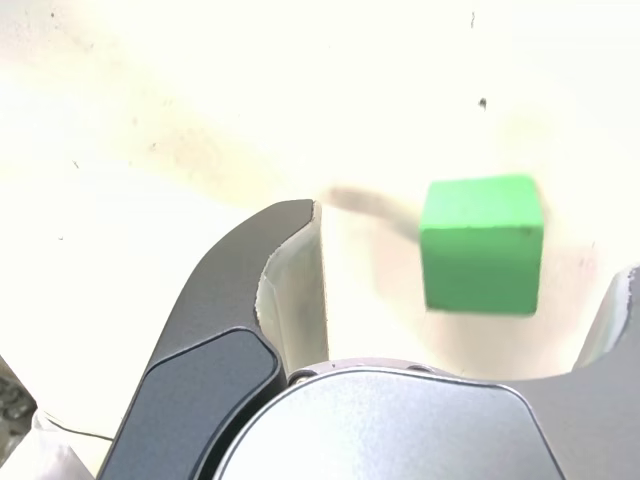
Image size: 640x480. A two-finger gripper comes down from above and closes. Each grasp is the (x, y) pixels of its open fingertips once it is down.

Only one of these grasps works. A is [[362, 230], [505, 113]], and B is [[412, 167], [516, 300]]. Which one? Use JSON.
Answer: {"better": "B", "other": "slips"}

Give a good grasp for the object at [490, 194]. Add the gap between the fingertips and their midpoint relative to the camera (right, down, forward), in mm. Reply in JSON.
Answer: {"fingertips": [[403, 231], [564, 231]], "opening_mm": 63, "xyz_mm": [68, -4, 165]}

